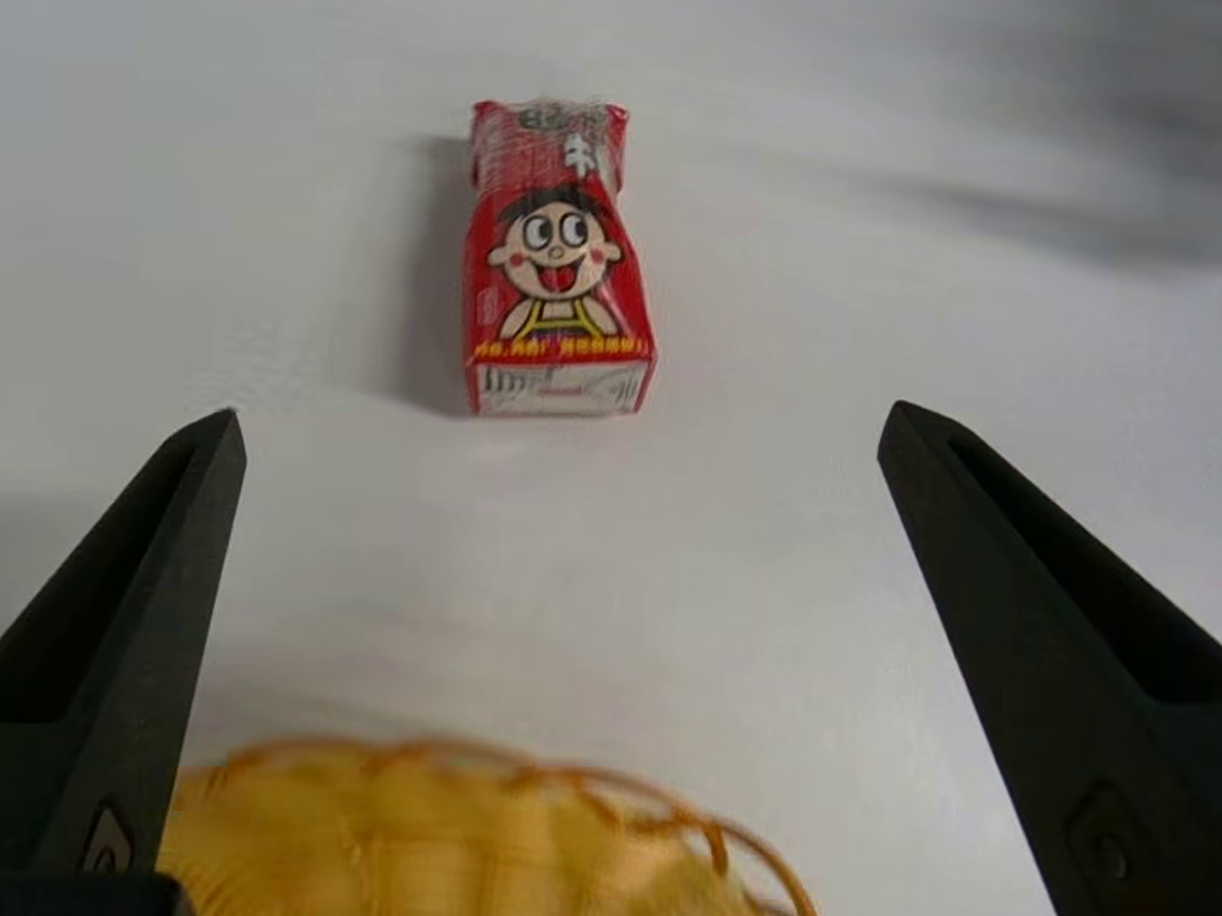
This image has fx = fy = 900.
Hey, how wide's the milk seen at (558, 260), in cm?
~4.5 cm
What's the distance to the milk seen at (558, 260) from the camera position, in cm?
~22.9 cm
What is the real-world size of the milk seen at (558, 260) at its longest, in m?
~0.089 m
